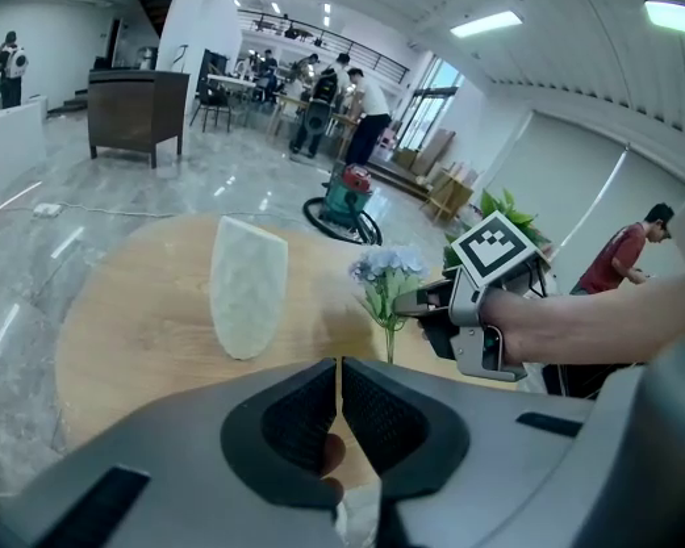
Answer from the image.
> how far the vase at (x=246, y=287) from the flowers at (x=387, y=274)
0.23 metres
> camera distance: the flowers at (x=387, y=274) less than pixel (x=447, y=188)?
yep
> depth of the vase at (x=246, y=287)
0.14 metres
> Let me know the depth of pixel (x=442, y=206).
2.62 metres
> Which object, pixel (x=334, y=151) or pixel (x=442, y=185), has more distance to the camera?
pixel (x=334, y=151)
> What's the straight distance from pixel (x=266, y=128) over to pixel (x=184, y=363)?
4.02 metres
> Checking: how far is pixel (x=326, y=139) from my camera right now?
3.08 metres
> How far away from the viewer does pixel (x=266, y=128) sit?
2.91 metres
